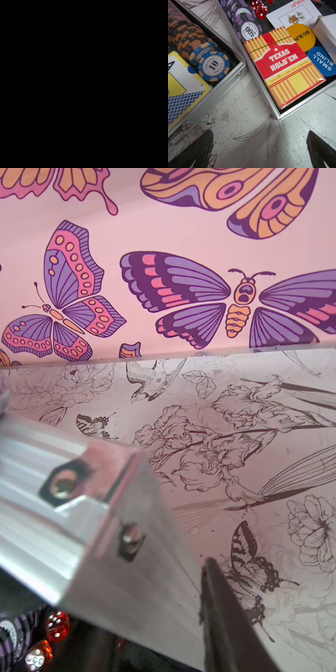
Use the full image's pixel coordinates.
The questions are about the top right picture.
would 3 cm of forward travel leave the gripper short of the blue small blind disc located at <322, 62> yes
Give the up/down error between the gripper's forward axis and the blue small blind disc located at <322, 62>, measured in the wrist camera view. Answer in centimeters. 5.1 cm up
Relative to the gripper, is the blue small blind disc located at <322, 62> on the left? no
